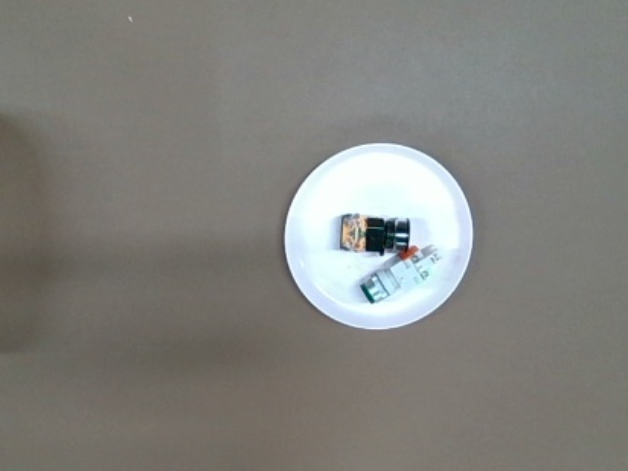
**Find the plate. Give the pixel, then the depth in millimetres.**
(330,278), 603 mm

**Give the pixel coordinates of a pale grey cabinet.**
no pale grey cabinet in this image

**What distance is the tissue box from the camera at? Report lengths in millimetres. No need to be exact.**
not found

**Is there a switch in view? Yes or no?**
yes

